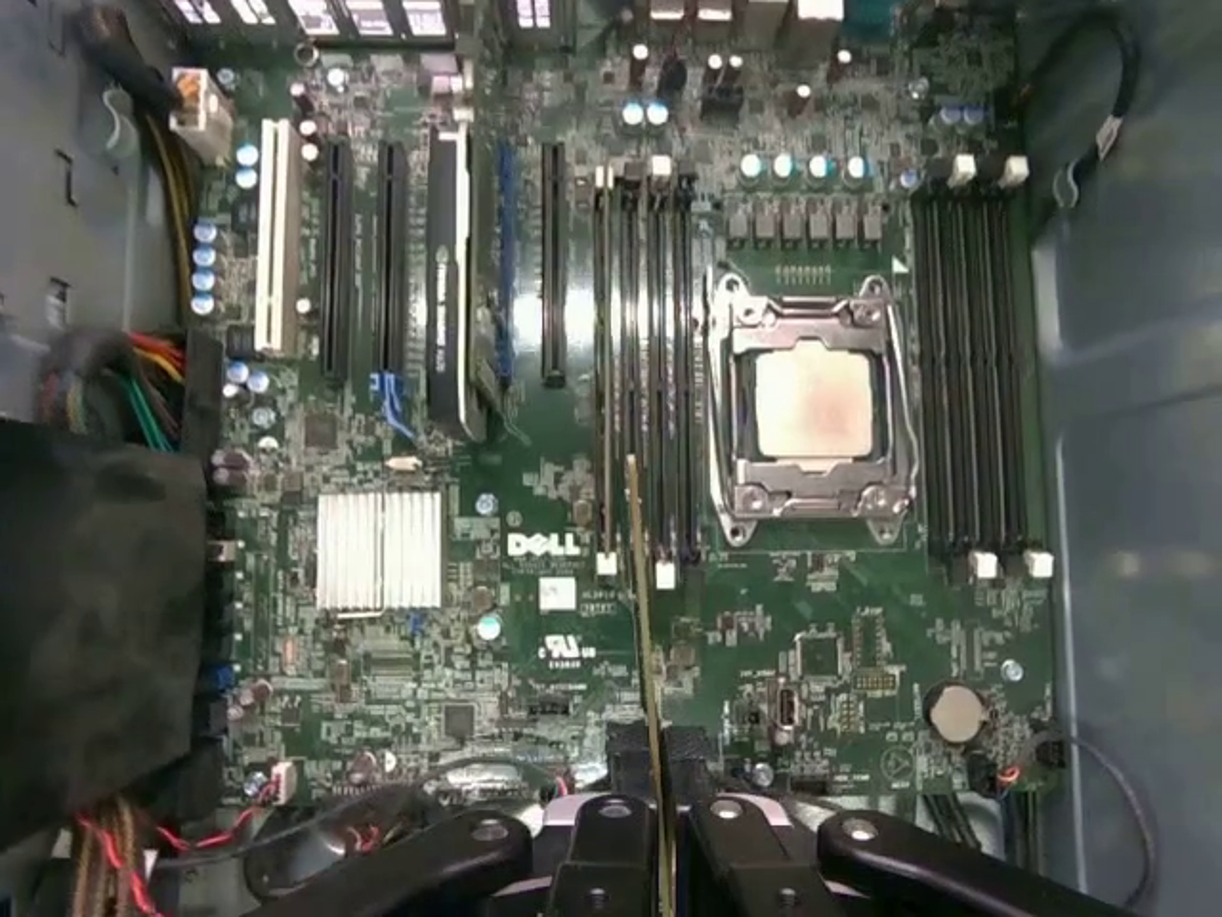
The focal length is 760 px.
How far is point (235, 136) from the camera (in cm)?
28.6
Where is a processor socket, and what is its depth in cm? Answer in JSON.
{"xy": [802, 411], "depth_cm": 27.9}
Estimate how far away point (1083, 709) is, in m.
0.27
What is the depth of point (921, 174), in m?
0.29
